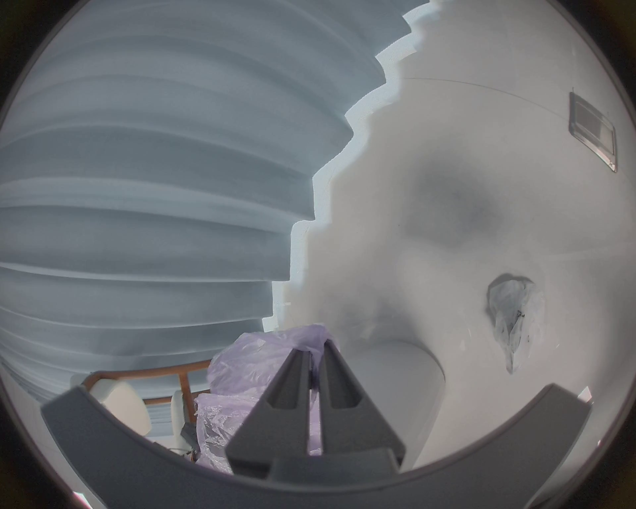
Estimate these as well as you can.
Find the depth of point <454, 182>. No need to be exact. Around 23 centimetres
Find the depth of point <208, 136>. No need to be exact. Around 26 centimetres
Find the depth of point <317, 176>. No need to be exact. Around 47 centimetres
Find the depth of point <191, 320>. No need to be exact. Around 43 centimetres
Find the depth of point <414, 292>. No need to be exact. Around 29 centimetres
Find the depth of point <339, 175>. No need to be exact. Around 44 centimetres
